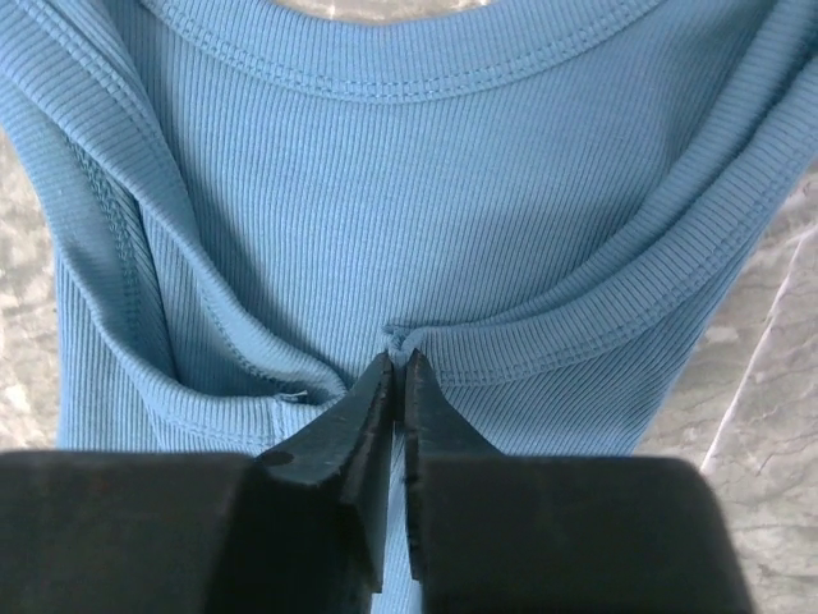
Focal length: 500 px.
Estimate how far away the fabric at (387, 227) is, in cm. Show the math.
Physical span ≈ 18.8 cm
Opposite edges: (50, 227), (764, 227)
Span in the image = 764 - 50 = 714 px
Distance = focal length · physical span / span in the image = 500 · 18.8 / 714 = 13.2 cm
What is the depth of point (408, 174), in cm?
13.7
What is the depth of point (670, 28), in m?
0.120
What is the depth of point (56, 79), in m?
0.117
